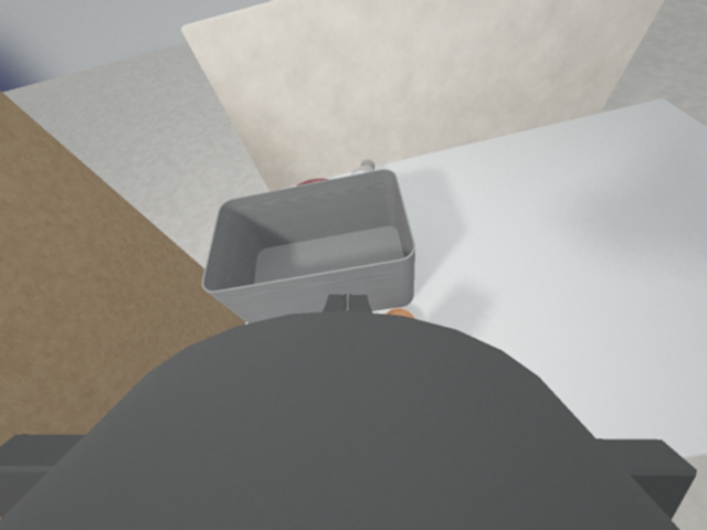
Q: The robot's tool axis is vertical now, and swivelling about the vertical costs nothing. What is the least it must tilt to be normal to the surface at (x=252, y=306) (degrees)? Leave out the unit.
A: 90
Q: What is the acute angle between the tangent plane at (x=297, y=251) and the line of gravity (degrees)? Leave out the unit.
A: 90
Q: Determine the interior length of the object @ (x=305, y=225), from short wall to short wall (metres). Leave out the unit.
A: 0.271
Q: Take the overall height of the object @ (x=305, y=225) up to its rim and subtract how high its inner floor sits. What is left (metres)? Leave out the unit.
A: 0.130
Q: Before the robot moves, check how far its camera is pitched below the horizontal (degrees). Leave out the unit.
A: 56
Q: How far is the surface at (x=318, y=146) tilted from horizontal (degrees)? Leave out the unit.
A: 90
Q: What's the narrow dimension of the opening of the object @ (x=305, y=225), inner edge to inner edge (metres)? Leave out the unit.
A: 0.162
